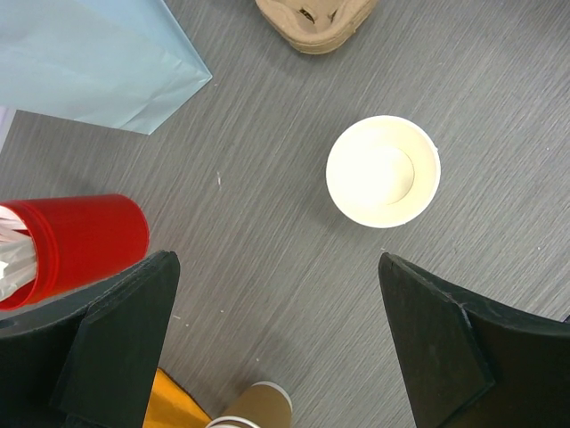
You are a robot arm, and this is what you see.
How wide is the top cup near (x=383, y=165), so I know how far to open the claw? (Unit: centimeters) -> about 8.7 cm
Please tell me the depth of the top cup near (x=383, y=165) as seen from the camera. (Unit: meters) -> about 0.358 m
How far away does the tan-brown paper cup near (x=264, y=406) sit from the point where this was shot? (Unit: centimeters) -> about 36.9 cm
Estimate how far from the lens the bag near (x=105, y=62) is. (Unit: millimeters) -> about 291 mm
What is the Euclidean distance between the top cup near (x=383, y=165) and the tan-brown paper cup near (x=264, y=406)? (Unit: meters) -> about 0.282 m
